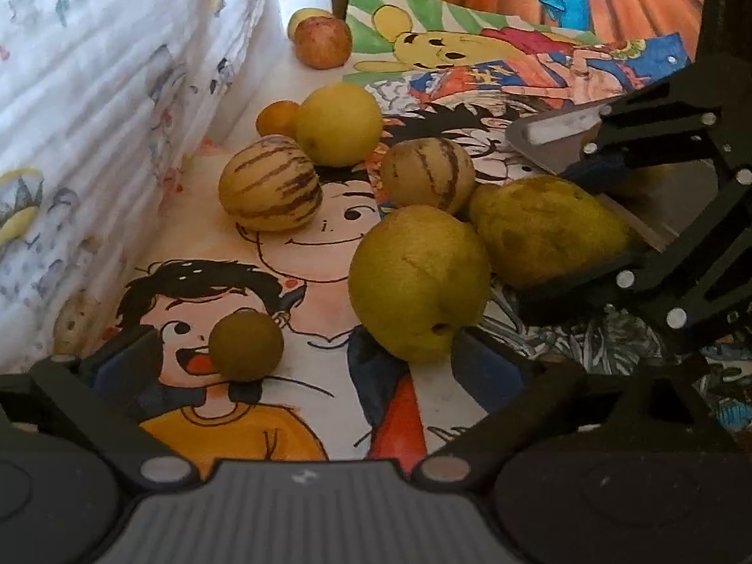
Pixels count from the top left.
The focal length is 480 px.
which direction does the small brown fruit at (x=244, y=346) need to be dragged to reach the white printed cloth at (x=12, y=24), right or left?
left
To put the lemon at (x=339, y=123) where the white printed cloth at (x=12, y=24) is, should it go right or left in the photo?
left
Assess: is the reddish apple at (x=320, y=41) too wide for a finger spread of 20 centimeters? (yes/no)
no
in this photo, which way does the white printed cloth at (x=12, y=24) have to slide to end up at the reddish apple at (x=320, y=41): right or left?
right
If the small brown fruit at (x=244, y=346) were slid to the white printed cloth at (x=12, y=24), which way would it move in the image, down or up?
up
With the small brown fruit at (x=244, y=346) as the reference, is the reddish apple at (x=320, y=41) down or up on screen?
up
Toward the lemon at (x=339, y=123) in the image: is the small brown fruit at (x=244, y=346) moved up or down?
up
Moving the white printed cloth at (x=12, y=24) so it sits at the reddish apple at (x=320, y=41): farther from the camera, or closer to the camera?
farther
